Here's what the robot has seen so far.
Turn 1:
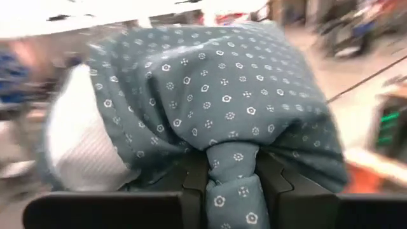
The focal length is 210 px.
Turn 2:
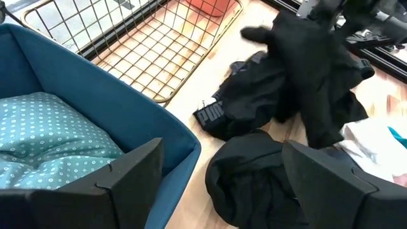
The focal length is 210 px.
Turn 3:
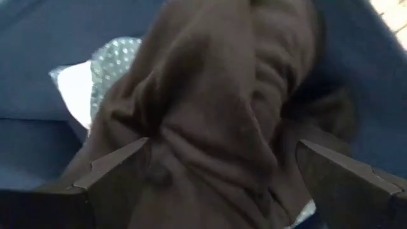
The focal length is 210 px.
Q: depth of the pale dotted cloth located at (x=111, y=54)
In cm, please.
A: 16.3 cm.
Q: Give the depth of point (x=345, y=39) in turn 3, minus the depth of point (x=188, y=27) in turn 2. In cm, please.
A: -37.9 cm.
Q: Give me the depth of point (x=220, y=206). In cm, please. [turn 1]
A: 6.9 cm.
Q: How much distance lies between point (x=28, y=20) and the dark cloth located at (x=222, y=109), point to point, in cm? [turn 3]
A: 15.4 cm.
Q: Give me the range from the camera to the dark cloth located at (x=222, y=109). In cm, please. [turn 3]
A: 8.8 cm.
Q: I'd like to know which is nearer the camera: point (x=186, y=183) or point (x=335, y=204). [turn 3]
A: Point (x=335, y=204).
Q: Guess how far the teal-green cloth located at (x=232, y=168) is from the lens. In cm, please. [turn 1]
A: 7.5 cm.
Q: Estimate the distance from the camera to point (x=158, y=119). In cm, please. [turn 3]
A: 10.7 cm.
